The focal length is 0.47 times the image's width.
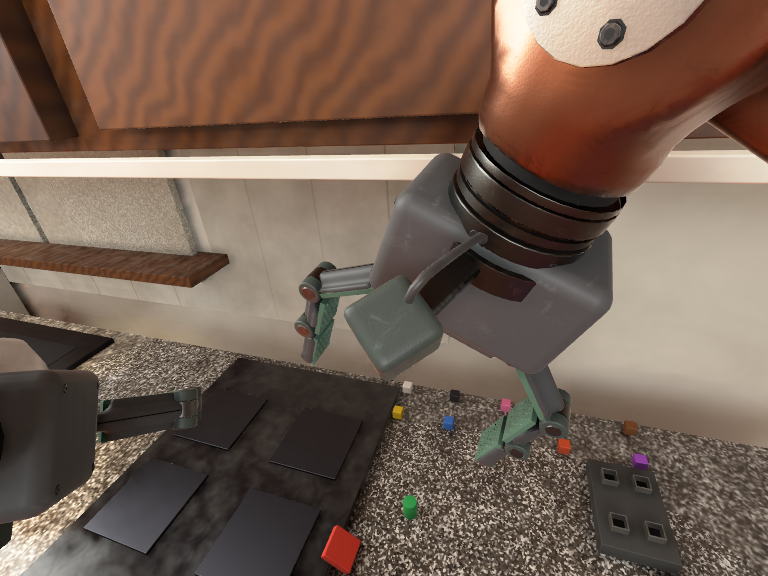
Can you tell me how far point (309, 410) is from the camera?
1.05 metres

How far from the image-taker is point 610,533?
2.368ft

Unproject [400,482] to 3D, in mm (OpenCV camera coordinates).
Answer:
(38, 453, 876)

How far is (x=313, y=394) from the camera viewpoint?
111.5 centimetres

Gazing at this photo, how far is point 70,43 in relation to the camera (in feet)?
1.38

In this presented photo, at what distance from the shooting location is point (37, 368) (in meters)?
1.00

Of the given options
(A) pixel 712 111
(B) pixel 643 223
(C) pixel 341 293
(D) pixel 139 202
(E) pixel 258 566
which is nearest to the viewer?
(A) pixel 712 111

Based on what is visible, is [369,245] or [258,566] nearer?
[258,566]

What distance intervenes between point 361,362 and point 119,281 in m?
1.18

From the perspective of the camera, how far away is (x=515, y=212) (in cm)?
13.0

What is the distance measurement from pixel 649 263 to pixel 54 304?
114.55 inches

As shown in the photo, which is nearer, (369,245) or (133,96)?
(133,96)

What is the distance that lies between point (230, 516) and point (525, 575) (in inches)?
23.88

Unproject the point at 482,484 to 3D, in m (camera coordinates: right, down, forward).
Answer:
(0.225, 0.448, 0.858)

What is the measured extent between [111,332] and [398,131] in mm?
1631

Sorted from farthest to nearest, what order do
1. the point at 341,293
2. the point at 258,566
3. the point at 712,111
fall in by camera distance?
the point at 258,566 → the point at 341,293 → the point at 712,111

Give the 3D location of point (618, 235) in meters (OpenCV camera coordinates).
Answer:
(0.664, -0.149, 1.065)

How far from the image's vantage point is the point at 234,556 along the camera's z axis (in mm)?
735

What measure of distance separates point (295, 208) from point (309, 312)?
1.05 m

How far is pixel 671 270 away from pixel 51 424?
1.32 meters

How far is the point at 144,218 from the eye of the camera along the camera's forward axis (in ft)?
4.68

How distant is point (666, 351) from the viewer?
3.881ft

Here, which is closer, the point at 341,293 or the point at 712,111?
the point at 712,111
